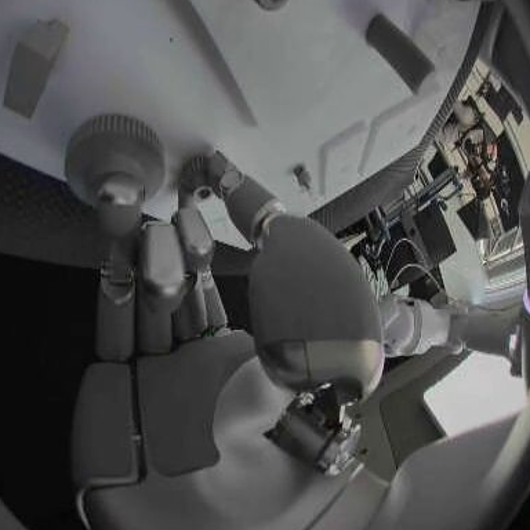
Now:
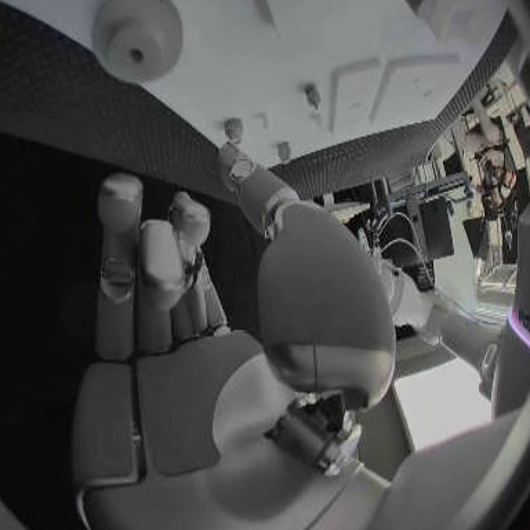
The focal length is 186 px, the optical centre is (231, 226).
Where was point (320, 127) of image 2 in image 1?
[312, 195]
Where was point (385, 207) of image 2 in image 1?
[381, 230]
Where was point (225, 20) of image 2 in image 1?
[207, 132]
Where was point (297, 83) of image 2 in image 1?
[286, 167]
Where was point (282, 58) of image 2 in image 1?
[269, 152]
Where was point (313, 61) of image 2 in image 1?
[301, 145]
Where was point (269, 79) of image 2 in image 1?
[258, 173]
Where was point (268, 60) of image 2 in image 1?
[255, 157]
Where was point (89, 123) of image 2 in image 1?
[79, 241]
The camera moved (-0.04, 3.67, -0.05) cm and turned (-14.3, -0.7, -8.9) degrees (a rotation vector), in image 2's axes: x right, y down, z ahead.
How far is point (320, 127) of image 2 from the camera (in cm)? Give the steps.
Match in image 1: (312, 195)
Lens distortion: too large to triangulate
Depth by eye ~ 23.7 cm
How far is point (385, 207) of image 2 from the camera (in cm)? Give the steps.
Match in image 1: (381, 230)
Lens distortion: too large to triangulate
Depth by eye ~ 96.0 cm
